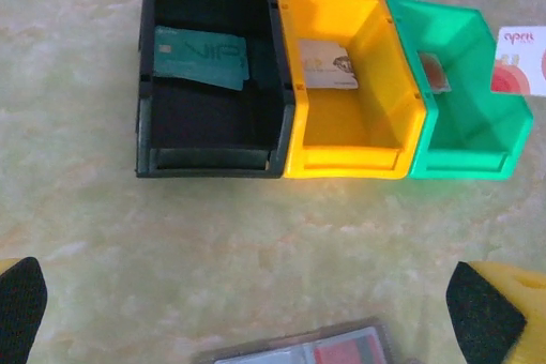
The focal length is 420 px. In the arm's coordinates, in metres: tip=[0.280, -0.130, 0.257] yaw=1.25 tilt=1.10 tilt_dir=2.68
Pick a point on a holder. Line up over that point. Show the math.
Holder: pixel (312, 362)
Where the gripper would land: (157, 345)
Gap right in the image ≈ 0.113 m
Gap up in the image ≈ -0.008 m
Image right, in the arm's axes = (cos(yaw), sin(yaw)) = (cos(1.25), sin(1.25)) = (0.315, 0.949)
Image up, in the arm's axes = (-sin(yaw), cos(yaw)) = (-0.949, 0.315)
Move = gap right × image right + gap up × image up = 0.113 × (0.315, 0.949) + (-0.008) × (-0.949, 0.315) = (0.043, 0.105) m
New position = tip + move = (0.280, -0.130) + (0.043, 0.105) = (0.323, -0.025) m
Length of the move = √(0.043² + 0.105²) = 0.113 m
Lined up to begin with (within 0.02 m)? 0.113 ≥ 0.02, so no
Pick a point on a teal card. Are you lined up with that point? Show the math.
Teal card: pixel (201, 58)
Where the gripper would land: (157, 345)
Gap right in the image ≈ 0.012 m
Gap up in the image ≈ 0.249 m
Image right, in the arm's axes = (cos(yaw), sin(yaw)) = (cos(1.25), sin(1.25)) = (0.315, 0.949)
Image up, in the arm's axes = (-sin(yaw), cos(yaw)) = (-0.949, 0.315)
Move = gap right × image right + gap up × image up = 0.012 × (0.315, 0.949) + 0.249 × (-0.949, 0.315) = (-0.233, 0.090) m
New position = tip + move = (0.280, -0.130) + (-0.233, 0.090) = (0.047, -0.040) m
Length of the move = √((-0.233)² + 0.090²) = 0.250 m
Lined up (within 0.02 m)? 0.250 ≥ 0.02, so no
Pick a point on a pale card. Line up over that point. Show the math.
Pale card: pixel (328, 66)
Where the gripper would land: (157, 345)
Gap right in the image ≈ 0.148 m
Gap up in the image ≈ 0.269 m
Image right, in the arm's axes = (cos(yaw), sin(yaw)) = (cos(1.25), sin(1.25)) = (0.315, 0.949)
Image up, in the arm's axes = (-sin(yaw), cos(yaw)) = (-0.949, 0.315)
Move = gap right × image right + gap up × image up = 0.148 × (0.315, 0.949) + 0.269 × (-0.949, 0.315) = (-0.209, 0.225) m
New position = tip + move = (0.280, -0.130) + (-0.209, 0.225) = (0.071, 0.095) m
Length of the move = √((-0.209)² + 0.225²) = 0.307 m
Lined up to begin with (within 0.02 m)? 0.307 ≥ 0.02, so no
